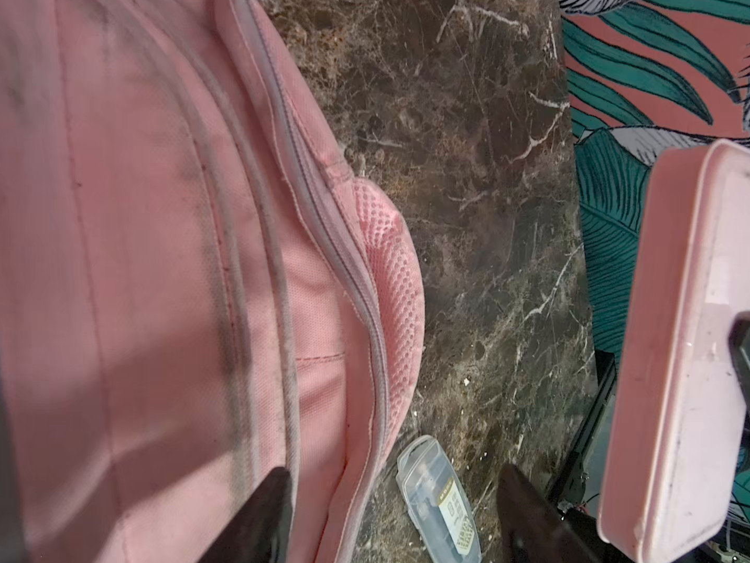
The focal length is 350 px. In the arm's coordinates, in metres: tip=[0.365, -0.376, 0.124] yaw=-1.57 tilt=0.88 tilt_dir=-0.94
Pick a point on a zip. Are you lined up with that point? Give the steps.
Zip: at (334, 239)
Where the gripper would land, going straight down: (287, 428)
Gap right in the picture ≈ 0.014 m
Gap up in the picture ≈ 0.067 m
Picture right, in the arm's axes = (cos(yaw), sin(yaw)) = (cos(-1.57), sin(-1.57)) = (0.001, -1.000)
Picture up, in the arm's axes = (-sin(yaw), cos(yaw)) = (1.000, 0.001)
Move = gap right × picture right + gap up × picture up = 0.014 × (0.001, -1.000) + 0.067 × (1.000, 0.001) = (0.067, -0.014) m
Target = tip + move = (0.365, -0.376) + (0.067, -0.014) = (0.432, -0.390) m
Distance to move = √(0.067² + (-0.014)²) = 0.068 m
Lined up (within 0.02 m)? 0.068 ≥ 0.02, so no
